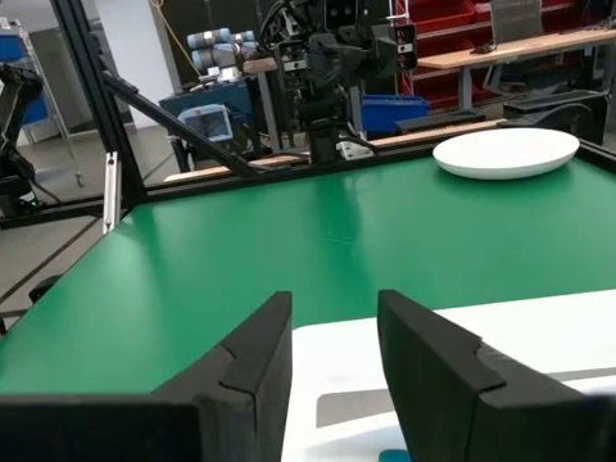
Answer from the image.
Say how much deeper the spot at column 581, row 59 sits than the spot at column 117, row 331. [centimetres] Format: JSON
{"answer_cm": 279.6}
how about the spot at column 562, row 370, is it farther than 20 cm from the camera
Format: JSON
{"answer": true}
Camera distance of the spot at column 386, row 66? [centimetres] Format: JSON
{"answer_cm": 48.1}
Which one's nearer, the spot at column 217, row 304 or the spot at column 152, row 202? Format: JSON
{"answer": "spot at column 217, row 304"}
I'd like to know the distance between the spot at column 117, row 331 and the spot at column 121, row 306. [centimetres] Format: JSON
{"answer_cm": 4.7}
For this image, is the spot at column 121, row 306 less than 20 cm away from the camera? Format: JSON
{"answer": false}
